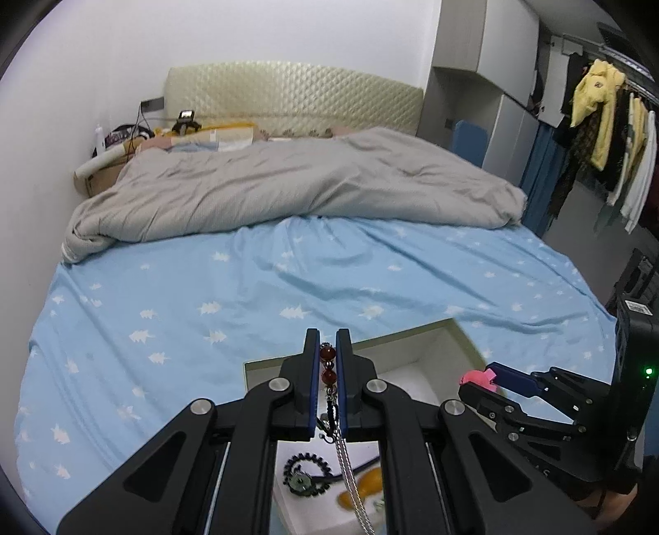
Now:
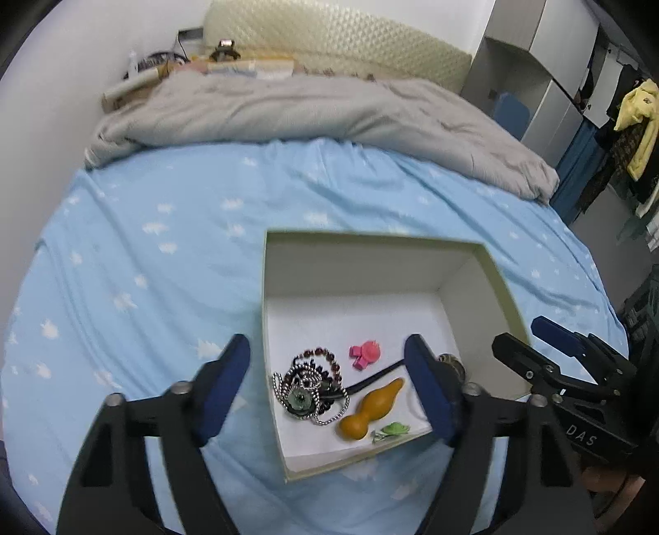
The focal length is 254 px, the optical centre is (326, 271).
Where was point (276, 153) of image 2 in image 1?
[244, 242]
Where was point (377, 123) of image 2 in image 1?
[339, 192]
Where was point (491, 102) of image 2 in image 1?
[448, 132]
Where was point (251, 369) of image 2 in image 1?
hidden
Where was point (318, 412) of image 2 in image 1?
[319, 491]
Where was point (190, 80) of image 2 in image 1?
[155, 160]
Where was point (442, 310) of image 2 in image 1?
[423, 380]
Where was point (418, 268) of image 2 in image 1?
[392, 354]
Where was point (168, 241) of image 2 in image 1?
[156, 350]
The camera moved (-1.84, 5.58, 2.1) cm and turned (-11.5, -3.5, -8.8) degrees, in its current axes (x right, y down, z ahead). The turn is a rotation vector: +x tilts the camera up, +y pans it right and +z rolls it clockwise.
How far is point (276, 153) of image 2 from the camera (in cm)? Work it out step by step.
In image 1: (244, 242)
Lens distortion: too large to triangulate
Depth ≈ 46.6 cm
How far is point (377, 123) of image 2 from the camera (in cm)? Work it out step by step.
In image 1: (339, 192)
Lens distortion: too large to triangulate
Depth ≈ 52.3 cm
